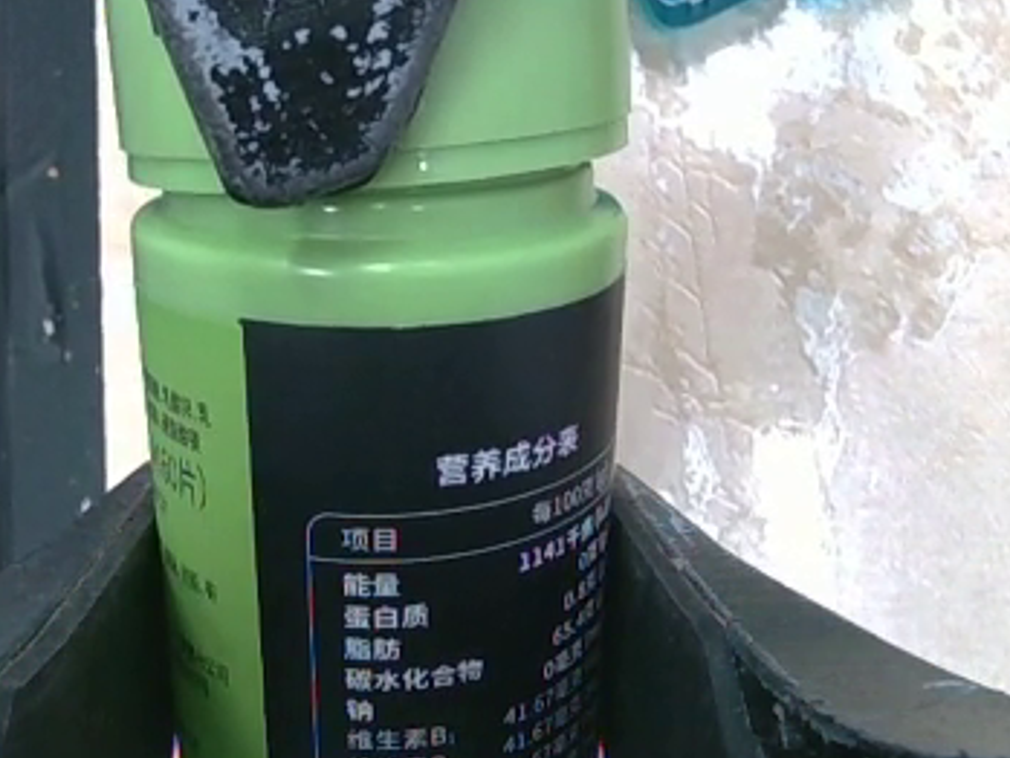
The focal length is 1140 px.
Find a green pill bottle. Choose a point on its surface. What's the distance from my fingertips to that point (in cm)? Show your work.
Where the fingertips would meet: at (391, 487), depth ~ 14.9 cm
Green pill bottle: at (383, 363), depth ~ 9.5 cm
Forward = object depth - fingertip depth = 9.5 - 14.9 = -5.4 cm
Right of the fingertips ~ 0.0 cm
Down from the fingertips ~ -1.7 cm
Total distance = sqrt(forward**2 + right**2 + down**2) = sqrt((-5.4)**2 + 0.0**2 + (-1.7)**2) = 5.7 cm
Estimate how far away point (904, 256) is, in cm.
27.0
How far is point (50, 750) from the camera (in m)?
0.085
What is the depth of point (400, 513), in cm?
10.0
